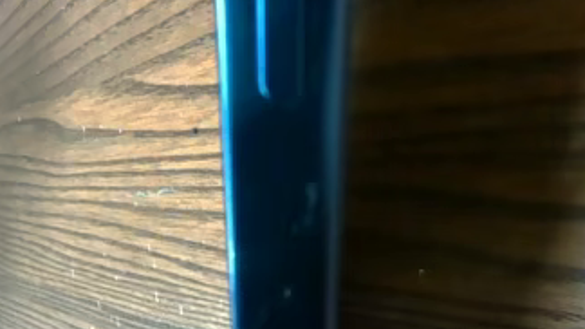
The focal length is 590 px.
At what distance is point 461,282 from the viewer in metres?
0.101

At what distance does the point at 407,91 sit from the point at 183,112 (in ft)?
0.225

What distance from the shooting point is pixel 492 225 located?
9.6cm

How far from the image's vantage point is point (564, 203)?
0.087 m

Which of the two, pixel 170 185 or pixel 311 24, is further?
pixel 170 185

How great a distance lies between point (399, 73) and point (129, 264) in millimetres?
116

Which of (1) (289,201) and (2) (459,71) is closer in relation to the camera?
(1) (289,201)

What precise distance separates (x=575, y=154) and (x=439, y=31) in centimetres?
3.0

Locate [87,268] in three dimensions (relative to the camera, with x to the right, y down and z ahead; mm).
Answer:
(-72, 37, 206)

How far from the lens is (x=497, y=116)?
0.093 m

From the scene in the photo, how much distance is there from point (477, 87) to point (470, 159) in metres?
0.012

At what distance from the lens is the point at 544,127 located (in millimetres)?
88

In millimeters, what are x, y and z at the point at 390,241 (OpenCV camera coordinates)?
(19, 15, 111)

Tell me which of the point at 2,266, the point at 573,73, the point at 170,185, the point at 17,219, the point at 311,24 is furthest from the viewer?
the point at 2,266

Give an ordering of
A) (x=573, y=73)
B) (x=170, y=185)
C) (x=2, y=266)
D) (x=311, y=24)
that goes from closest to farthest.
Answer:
(x=311, y=24) < (x=573, y=73) < (x=170, y=185) < (x=2, y=266)

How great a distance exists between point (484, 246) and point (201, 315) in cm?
8.8

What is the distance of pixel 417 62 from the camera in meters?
0.103

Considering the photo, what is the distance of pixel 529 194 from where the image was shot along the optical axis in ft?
0.298

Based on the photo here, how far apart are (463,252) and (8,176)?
21.1 centimetres

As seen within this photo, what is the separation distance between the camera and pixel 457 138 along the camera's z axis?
3.88 inches

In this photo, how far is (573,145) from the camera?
86mm

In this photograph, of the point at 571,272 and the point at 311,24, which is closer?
the point at 311,24

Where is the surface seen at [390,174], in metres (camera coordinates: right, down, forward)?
(0.018, 0.002, 0.109)
